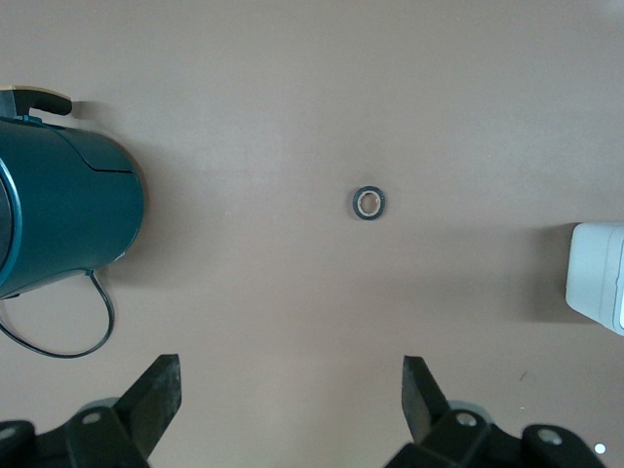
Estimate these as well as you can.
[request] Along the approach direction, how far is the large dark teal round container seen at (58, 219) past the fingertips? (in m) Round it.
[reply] 0.27 meters
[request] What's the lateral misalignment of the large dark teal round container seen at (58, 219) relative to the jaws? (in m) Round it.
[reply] Left: 0.28 meters
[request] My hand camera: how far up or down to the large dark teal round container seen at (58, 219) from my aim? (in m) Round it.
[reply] Up: 0.06 meters
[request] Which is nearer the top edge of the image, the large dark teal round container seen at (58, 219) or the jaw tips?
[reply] The large dark teal round container seen at (58, 219)
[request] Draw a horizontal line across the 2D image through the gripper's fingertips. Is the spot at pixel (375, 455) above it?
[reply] No
